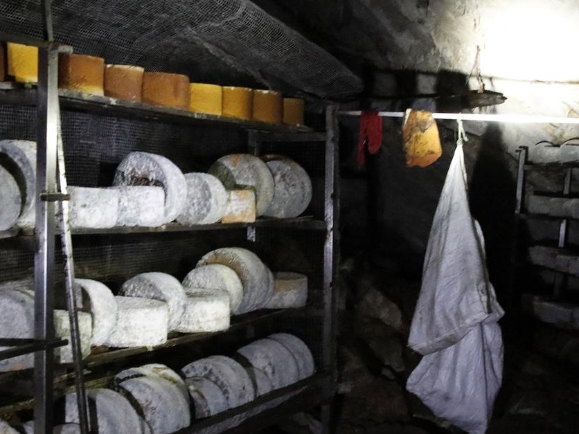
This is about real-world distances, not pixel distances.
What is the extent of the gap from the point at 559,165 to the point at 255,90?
119 inches

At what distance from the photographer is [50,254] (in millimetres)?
2924

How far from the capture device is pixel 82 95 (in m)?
3.15

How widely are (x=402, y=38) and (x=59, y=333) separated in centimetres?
347

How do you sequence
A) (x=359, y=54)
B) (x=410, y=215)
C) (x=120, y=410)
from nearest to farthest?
(x=120, y=410) < (x=359, y=54) < (x=410, y=215)

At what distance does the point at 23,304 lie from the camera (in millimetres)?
3186

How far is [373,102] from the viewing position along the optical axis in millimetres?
6133

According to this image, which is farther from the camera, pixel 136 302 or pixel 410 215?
pixel 410 215

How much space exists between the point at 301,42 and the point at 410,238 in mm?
3663

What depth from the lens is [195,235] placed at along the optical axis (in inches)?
201

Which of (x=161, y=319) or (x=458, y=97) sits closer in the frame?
(x=161, y=319)

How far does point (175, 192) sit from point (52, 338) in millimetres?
1021

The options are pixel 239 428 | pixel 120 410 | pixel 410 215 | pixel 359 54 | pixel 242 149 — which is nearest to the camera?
pixel 120 410

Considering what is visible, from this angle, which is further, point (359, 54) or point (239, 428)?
point (359, 54)

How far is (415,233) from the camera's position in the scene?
24.9ft

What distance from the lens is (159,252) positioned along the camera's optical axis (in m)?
4.89

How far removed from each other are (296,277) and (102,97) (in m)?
1.96

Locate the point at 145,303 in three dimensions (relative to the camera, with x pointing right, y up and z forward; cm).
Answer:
(-74, -45, 371)

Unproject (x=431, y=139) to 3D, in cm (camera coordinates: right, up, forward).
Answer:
(83, 45, 430)

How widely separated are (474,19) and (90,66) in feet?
8.44

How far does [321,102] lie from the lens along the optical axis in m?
4.94

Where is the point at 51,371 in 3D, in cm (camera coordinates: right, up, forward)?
(-100, -65, 299)

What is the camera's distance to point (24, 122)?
3.79 meters
